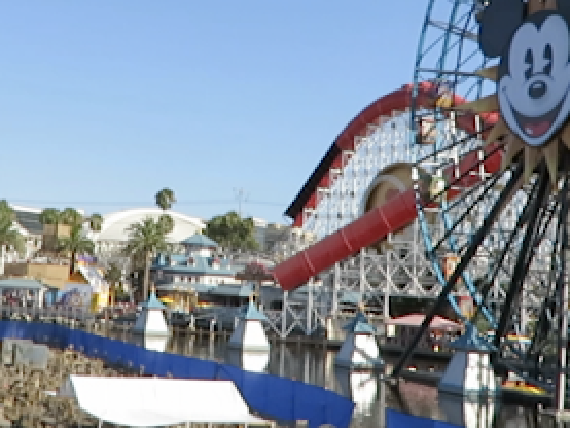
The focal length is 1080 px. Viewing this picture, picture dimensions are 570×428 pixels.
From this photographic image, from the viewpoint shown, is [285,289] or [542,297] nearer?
[542,297]

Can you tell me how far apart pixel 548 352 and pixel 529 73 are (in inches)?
399

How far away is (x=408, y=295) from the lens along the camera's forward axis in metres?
49.1

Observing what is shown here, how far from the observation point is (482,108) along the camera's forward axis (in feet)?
109

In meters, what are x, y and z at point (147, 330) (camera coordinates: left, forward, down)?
(6.26, 48.78, 5.28)

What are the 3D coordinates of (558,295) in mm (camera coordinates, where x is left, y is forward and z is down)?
(-7579, 30980, 2249)

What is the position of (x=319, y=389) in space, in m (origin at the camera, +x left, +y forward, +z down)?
(-0.76, 24.45, 3.93)

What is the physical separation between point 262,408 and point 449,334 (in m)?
26.5

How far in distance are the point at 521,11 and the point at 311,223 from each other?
3656 centimetres

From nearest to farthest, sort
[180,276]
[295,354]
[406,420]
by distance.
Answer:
[406,420] → [295,354] → [180,276]

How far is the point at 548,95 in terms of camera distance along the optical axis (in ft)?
99.3

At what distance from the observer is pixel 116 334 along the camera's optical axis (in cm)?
5292

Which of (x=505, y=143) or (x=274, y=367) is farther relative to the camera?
(x=274, y=367)

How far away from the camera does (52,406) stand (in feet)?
80.4

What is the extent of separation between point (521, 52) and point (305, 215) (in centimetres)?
3815

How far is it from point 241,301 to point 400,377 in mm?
33323

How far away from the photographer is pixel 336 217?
2475 inches

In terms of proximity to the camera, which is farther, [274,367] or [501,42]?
[274,367]

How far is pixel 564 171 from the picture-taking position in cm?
3187

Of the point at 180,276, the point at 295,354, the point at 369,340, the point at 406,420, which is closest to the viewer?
the point at 406,420

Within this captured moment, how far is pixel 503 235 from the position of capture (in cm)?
3835

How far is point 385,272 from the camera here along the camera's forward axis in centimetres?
4938

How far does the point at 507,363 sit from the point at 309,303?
65.5ft
